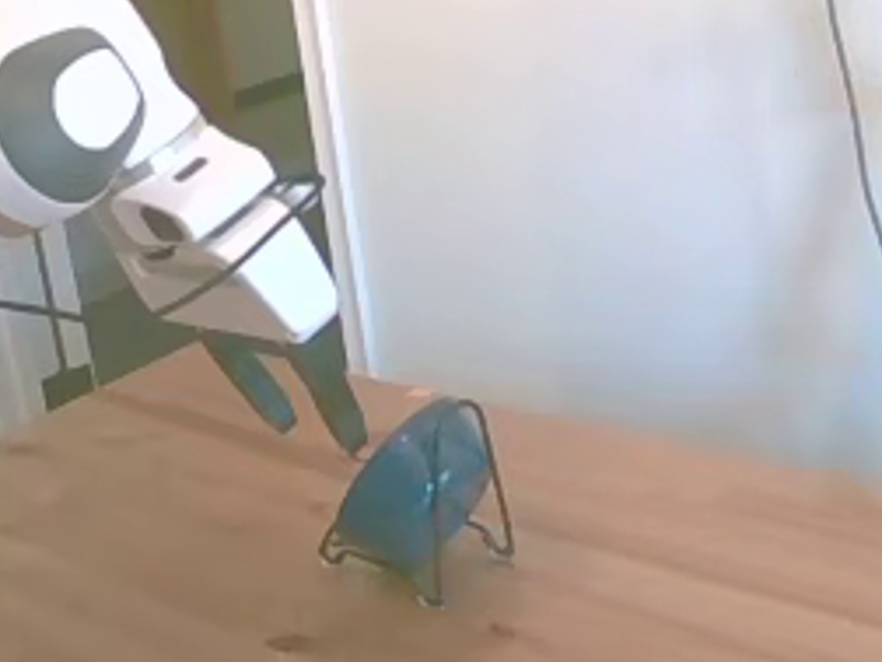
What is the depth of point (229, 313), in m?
0.821
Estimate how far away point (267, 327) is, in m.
0.788
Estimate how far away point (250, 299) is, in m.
0.782
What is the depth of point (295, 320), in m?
0.761
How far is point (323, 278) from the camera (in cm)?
77.2
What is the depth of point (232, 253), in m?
0.750
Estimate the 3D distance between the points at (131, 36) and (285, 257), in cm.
15.2
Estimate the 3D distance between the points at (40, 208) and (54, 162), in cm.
2.7
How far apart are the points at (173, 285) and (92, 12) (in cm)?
19.3
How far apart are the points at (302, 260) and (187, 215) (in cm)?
7.0
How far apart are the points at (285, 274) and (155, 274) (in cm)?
15.1
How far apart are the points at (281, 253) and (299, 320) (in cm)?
3.8
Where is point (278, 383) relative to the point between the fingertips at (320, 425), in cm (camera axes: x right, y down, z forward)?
-3.0, -2.3, 2.8
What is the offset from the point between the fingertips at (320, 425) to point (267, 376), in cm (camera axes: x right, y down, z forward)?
-3.6, -2.8, 2.4
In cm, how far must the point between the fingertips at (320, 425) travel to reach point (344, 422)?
5.2
